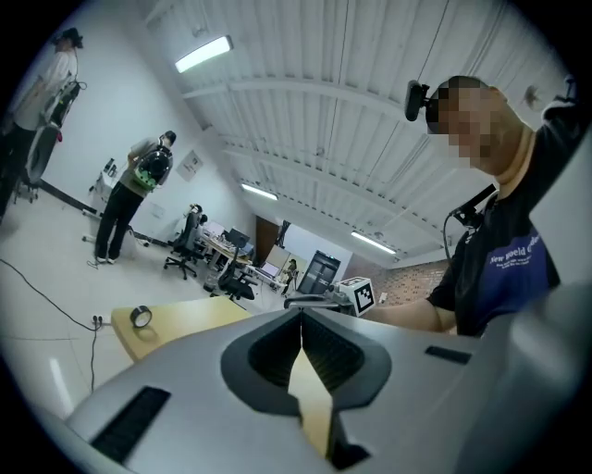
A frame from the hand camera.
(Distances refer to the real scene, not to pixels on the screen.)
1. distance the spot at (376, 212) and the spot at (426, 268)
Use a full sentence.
The Euclidean distance from the spot at (376, 212) to the spot at (426, 268) measures 168 cm.
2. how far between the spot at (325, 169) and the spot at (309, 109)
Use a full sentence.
The Euclidean distance from the spot at (325, 169) to the spot at (309, 109) measures 110 cm.
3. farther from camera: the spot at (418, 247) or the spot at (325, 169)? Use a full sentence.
Of the two, the spot at (418, 247) and the spot at (325, 169), the farther is the spot at (418, 247).
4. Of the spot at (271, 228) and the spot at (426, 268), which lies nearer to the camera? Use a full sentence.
Of the spot at (271, 228) and the spot at (426, 268), the one in front from the camera's view is the spot at (426, 268).
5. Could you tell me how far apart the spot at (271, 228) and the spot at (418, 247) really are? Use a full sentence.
The distance separating the spot at (271, 228) and the spot at (418, 247) is roughly 463 cm.
